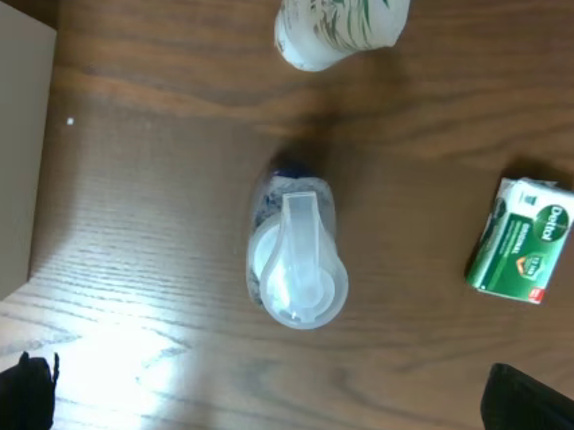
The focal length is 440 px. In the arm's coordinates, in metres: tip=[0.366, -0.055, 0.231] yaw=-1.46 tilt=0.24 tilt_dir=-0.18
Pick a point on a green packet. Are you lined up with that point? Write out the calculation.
Green packet: pixel (534, 215)
Where the gripper would land: (250, 260)
Error right in the picture ~ 0.207 m
Error up in the picture ~ 0.006 m
Picture right, in the arm's axes = (cos(yaw), sin(yaw)) = (cos(-1.46), sin(-1.46)) = (0.111, -0.994)
Picture up, in the arm's axes = (-sin(yaw), cos(yaw)) = (0.994, 0.111)
Move = error right * picture right + error up * picture up = 0.207 * (0.111, -0.994) + 0.006 * (0.994, 0.111) = (0.029, -0.205) m
Goal = tip + move = (0.366, -0.055) + (0.029, -0.205) = (0.395, -0.260) m
Length of the move = sqrt(0.029**2 + (-0.205)**2) = 0.207 m
Lined up (within 0.02 m)? 0.207 >= 0.02, so no
